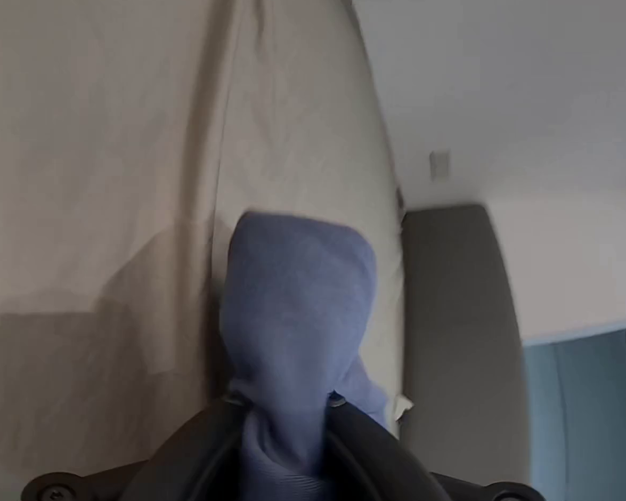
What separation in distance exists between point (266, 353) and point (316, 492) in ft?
0.147

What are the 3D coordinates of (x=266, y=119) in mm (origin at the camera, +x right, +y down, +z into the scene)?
(-34, -97, 209)

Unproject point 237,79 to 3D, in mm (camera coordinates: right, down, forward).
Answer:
(-47, -110, 170)

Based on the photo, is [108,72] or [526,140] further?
[526,140]

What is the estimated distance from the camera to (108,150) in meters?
0.091

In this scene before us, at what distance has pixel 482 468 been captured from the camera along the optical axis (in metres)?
0.745

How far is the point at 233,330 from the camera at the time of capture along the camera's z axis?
0.311 feet

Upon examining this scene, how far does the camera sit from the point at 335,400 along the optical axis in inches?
3.58

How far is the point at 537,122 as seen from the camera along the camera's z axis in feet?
3.791

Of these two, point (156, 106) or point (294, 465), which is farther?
point (156, 106)

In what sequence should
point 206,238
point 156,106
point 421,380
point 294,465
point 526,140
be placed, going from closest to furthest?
point 294,465 < point 156,106 < point 206,238 < point 421,380 < point 526,140

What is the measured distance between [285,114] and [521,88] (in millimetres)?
1435

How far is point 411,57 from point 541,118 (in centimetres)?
72.4

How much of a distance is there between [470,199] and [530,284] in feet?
1.929

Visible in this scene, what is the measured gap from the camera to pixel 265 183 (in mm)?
202

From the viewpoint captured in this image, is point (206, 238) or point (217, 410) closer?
point (217, 410)

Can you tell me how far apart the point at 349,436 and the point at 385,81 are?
1419mm

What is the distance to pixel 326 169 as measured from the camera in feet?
1.186

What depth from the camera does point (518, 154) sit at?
4.287ft

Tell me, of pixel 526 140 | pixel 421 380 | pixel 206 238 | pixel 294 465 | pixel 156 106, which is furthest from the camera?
pixel 526 140

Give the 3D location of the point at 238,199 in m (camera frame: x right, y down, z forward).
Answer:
(-0.043, -0.030, 0.169)

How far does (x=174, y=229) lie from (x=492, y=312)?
1.354 meters

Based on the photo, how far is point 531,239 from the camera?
1.394m
